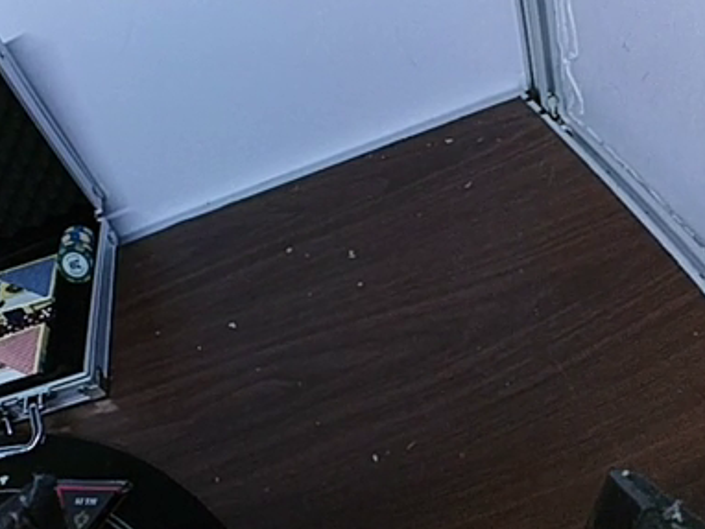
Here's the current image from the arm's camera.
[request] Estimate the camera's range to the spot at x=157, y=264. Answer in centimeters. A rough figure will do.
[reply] 57 centimeters
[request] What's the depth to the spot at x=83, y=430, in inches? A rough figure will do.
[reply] 18 inches
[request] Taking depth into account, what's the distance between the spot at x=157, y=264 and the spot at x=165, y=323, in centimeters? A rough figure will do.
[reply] 8 centimeters
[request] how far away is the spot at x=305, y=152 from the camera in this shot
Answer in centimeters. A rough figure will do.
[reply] 62 centimeters
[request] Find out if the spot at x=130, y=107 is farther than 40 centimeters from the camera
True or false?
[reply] True
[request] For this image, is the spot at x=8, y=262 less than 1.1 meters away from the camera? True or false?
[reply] True
